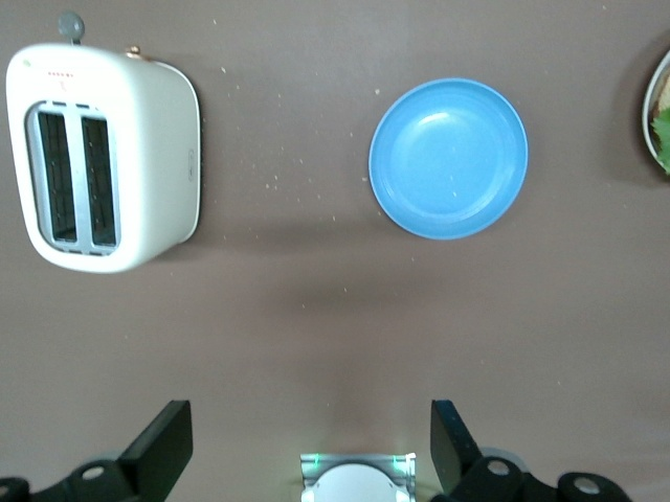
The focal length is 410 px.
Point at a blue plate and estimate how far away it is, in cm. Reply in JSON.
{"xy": [450, 145], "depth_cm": 52.1}
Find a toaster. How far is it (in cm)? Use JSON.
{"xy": [106, 122], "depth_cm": 41.6}
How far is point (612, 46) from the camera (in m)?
0.482
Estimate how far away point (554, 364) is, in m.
0.615
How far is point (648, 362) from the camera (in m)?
0.606
